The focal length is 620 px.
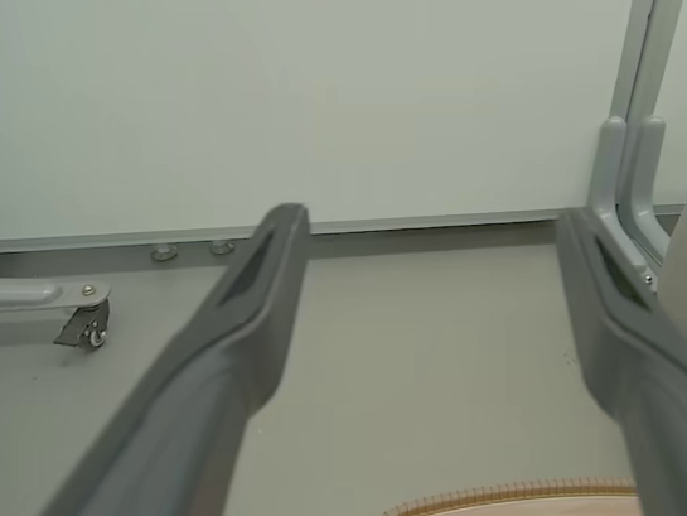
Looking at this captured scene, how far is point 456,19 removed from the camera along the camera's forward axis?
776 mm

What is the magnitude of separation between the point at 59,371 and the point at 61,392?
37mm

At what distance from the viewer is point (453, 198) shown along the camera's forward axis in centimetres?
93.6

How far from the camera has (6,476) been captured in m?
0.700

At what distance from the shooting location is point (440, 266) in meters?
0.971

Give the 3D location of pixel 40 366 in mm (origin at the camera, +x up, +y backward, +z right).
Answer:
(-133, -826, -373)

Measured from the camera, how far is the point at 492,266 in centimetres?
96.6

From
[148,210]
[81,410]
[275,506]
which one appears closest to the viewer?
[275,506]

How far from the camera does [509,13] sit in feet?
2.541

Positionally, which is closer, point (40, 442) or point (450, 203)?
point (40, 442)

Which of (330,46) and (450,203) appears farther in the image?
(450,203)

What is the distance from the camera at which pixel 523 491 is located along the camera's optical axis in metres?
0.478

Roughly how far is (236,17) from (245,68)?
67 millimetres

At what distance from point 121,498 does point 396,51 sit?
79.3cm

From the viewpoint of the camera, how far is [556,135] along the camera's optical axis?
2.915ft

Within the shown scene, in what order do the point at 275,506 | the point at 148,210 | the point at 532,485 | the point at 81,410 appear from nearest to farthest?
the point at 532,485
the point at 275,506
the point at 81,410
the point at 148,210

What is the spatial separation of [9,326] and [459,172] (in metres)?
0.635

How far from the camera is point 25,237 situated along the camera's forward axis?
90.6 centimetres

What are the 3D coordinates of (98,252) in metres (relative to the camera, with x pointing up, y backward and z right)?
(0.011, -1.020, -0.380)

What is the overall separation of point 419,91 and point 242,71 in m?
0.237

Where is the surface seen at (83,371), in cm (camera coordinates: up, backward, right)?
(-13.8, -81.6, -31.6)

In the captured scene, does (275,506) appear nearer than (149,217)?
Yes

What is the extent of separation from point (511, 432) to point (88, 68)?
2.200ft
